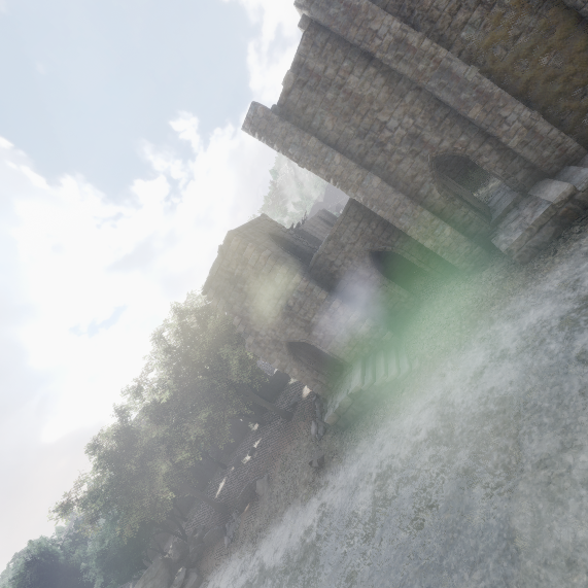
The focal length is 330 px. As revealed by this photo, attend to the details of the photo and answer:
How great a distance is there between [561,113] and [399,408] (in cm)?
1366

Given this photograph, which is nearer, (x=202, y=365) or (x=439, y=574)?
(x=439, y=574)

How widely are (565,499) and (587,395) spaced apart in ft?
8.90

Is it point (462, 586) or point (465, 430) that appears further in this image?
point (465, 430)

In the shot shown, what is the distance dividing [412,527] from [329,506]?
19.0ft

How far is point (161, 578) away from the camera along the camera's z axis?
26.8 meters

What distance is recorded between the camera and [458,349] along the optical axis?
44.9ft

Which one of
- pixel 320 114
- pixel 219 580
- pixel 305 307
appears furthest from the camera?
pixel 219 580

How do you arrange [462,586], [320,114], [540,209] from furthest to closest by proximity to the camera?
[320,114]
[540,209]
[462,586]

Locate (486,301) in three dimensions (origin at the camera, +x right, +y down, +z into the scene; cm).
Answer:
(816, 32, 1365)

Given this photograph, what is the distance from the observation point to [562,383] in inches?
362

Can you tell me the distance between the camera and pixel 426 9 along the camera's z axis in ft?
40.4

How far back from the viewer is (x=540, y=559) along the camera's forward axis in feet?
23.7

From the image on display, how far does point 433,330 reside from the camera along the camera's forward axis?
15.8 metres

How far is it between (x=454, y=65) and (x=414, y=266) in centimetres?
1052

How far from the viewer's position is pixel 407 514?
11.4 meters

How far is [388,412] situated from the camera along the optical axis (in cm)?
1531

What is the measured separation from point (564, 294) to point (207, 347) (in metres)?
20.3

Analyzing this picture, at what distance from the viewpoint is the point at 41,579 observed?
32056mm

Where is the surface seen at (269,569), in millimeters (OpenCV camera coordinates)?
(-1294, 14652, 17260)

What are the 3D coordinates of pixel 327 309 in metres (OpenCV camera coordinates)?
(1.87, 0.87, 17.88)

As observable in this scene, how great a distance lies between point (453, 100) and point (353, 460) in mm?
16396

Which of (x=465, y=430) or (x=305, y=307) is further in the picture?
(x=305, y=307)
